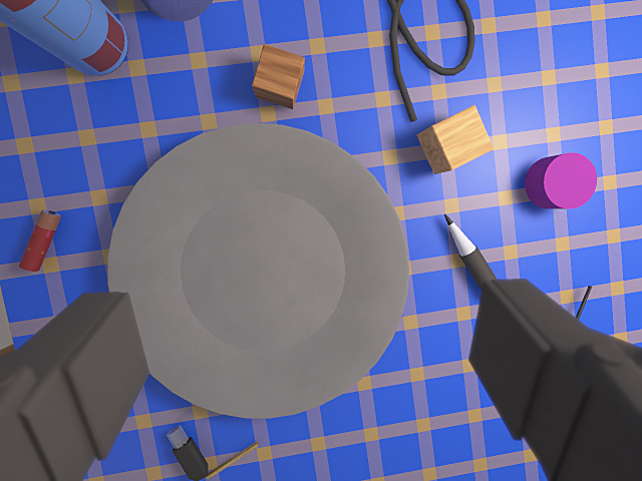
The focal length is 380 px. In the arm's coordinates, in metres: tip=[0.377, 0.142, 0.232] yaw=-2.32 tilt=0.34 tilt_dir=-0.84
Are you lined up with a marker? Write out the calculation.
Marker: at (470, 256)
Where the gripper would land: (299, 240)
Offset right in the picture ≈ 0.149 m
Offset up in the picture ≈ -0.017 m
Picture right, in the arm's axes = (cos(yaw), sin(yaw)) = (cos(-2.32), sin(-2.32)) = (-0.681, -0.732)
Picture up, in the arm's axes = (-sin(yaw), cos(yaw)) = (0.732, -0.681)
Move = offset right * picture right + offset up * picture up = 0.149 * (-0.681, -0.732) + (-0.017) * (0.732, -0.681) = (-0.114, -0.097) m
New position = tip + move = (0.377, 0.142) + (-0.114, -0.097) = (0.263, 0.045) m
Distance to move = sqrt((-0.114)^2 + (-0.097)^2) = 0.150 m
Lined up (within 0.02 m)? 0.150 >= 0.02, so no
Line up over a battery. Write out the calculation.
Battery: at (40, 241)
Where the gripper would land: (299, 240)
Offset right in the picture ≈ -0.209 m
Offset up in the picture ≈ 0.008 m
Picture right, in the arm's axes = (cos(yaw), sin(yaw)) = (cos(-2.32), sin(-2.32)) = (-0.681, -0.732)
Picture up, in the arm's axes = (-sin(yaw), cos(yaw)) = (0.732, -0.681)
Move = offset right * picture right + offset up * picture up = -0.209 * (-0.681, -0.732) + 0.008 * (0.732, -0.681) = (0.148, 0.148) m
New position = tip + move = (0.377, 0.142) + (0.148, 0.148) = (0.525, 0.290) m
Distance to move = sqrt(0.148^2 + 0.148^2) = 0.209 m
Lined up before the move (within 0.02 m)? 0.209 >= 0.02, so no
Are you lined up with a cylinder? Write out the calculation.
Cylinder: at (561, 181)
Where the gripper would land: (299, 240)
Offset right in the picture ≈ 0.222 m
Offset up in the picture ≈ 0.044 m
Picture right, in the arm's axes = (cos(yaw), sin(yaw)) = (cos(-2.32), sin(-2.32)) = (-0.681, -0.732)
Picture up, in the arm's axes = (-sin(yaw), cos(yaw)) = (0.732, -0.681)
Move = offset right * picture right + offset up * picture up = 0.222 * (-0.681, -0.732) + 0.044 * (0.732, -0.681) = (-0.119, -0.192) m
New position = tip + move = (0.377, 0.142) + (-0.119, -0.192) = (0.258, -0.050) m
Distance to move = sqrt((-0.119)^2 + (-0.192)^2) = 0.226 m
Lined up (within 0.02 m)? 0.226 >= 0.02, so no
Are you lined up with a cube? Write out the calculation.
Cube: at (278, 76)
Where the gripper would land: (299, 240)
Offset right in the picture ≈ -0.012 m
Offset up in the picture ≈ 0.130 m
Picture right, in the arm's axes = (cos(yaw), sin(yaw)) = (cos(-2.32), sin(-2.32)) = (-0.681, -0.732)
Picture up, in the arm's axes = (-sin(yaw), cos(yaw)) = (0.732, -0.681)
Move = offset right * picture right + offset up * picture up = -0.012 * (-0.681, -0.732) + 0.130 * (0.732, -0.681) = (0.103, -0.080) m
New position = tip + move = (0.377, 0.142) + (0.103, -0.080) = (0.480, 0.062) m
Distance to move = sqrt(0.103^2 + (-0.080)^2) = 0.130 m
Lined up (within 0.02 m)? 0.130 >= 0.02, so no
